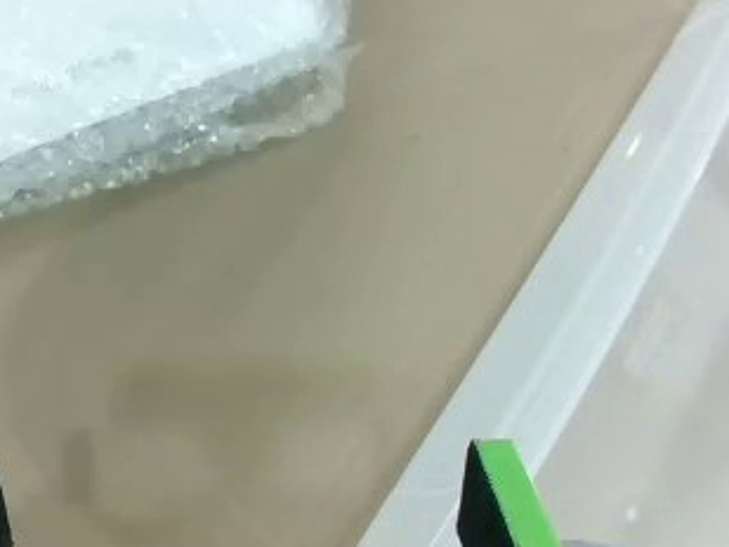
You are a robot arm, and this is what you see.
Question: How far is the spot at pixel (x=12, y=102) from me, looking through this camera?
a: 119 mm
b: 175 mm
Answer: b

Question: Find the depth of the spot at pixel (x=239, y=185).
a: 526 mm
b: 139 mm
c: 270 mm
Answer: c

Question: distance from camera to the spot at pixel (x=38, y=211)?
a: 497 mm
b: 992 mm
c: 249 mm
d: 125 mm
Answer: c

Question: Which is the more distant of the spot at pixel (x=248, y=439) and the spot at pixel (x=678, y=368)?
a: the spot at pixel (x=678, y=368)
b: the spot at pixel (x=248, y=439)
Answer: a

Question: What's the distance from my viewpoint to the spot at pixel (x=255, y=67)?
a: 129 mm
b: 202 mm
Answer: b

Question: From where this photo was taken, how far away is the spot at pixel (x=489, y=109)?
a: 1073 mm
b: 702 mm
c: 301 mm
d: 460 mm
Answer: c

